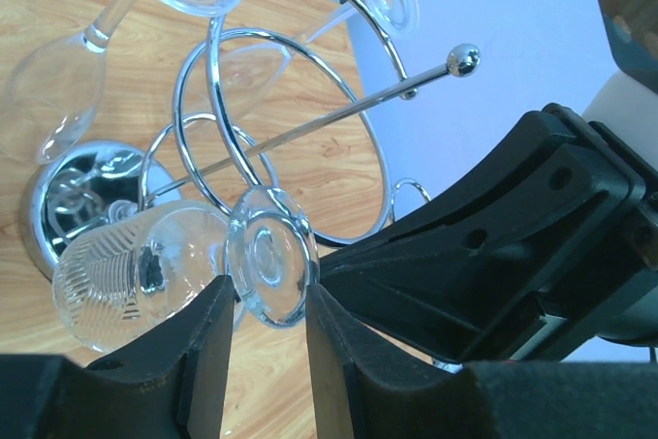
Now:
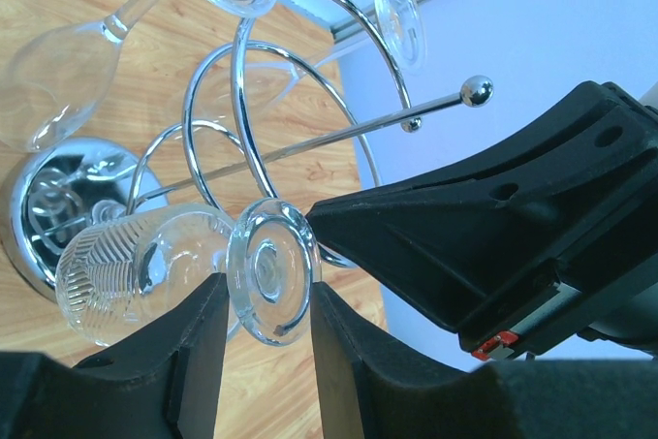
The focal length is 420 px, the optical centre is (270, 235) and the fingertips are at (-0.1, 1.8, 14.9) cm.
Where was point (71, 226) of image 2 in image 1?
[92, 225]
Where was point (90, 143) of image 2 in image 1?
[101, 141]
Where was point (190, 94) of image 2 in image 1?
[177, 93]
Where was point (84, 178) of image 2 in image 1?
[100, 176]
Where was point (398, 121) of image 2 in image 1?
[396, 95]
